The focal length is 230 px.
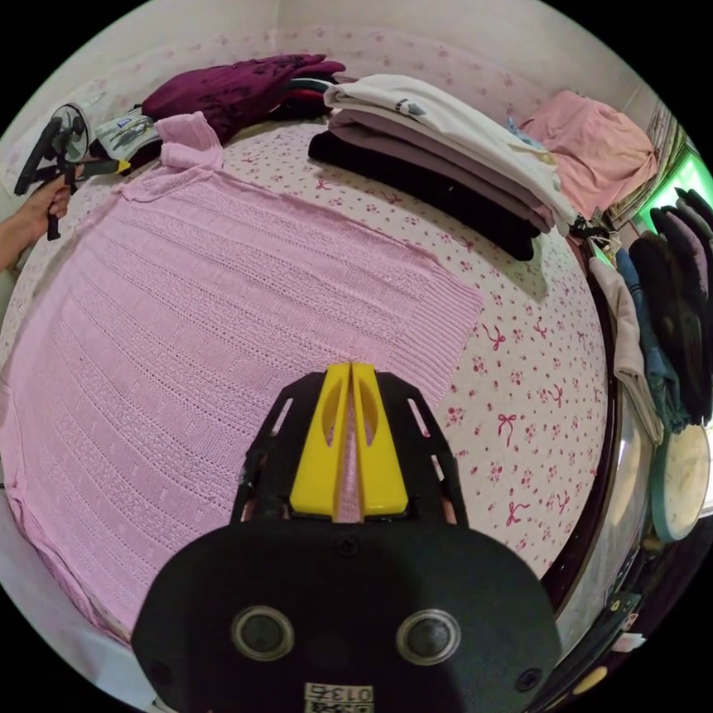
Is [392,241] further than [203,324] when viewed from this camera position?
Yes

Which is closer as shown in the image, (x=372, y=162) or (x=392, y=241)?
(x=392, y=241)

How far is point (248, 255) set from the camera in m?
0.21

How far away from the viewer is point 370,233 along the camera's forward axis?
22.8 centimetres

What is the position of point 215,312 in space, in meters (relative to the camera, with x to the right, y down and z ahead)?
(-0.126, -0.041, 0.184)

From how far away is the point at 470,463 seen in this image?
18.0 centimetres

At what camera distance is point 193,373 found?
16.2 cm

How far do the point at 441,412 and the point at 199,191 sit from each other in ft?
1.32

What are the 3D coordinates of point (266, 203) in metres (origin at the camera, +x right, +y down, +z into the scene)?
(-0.106, -0.186, 0.233)

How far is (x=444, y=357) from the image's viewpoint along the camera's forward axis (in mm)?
208

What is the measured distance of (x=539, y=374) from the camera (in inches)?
8.90

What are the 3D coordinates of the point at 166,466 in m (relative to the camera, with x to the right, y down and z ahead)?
(-0.150, 0.086, 0.132)

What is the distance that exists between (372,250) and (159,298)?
0.731 ft

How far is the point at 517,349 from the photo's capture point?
0.756 ft

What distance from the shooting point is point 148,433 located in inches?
5.37

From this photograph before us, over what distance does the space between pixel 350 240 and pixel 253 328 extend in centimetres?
13.4

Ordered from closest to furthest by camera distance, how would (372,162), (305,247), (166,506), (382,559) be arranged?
(382,559) < (166,506) < (305,247) < (372,162)

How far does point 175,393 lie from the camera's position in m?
0.15

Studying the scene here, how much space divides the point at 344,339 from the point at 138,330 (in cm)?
20.1

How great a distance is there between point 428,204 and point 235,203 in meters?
0.26

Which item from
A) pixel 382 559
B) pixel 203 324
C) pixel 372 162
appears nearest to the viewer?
pixel 382 559

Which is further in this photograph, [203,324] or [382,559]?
[203,324]

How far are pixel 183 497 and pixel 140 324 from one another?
0.541 ft
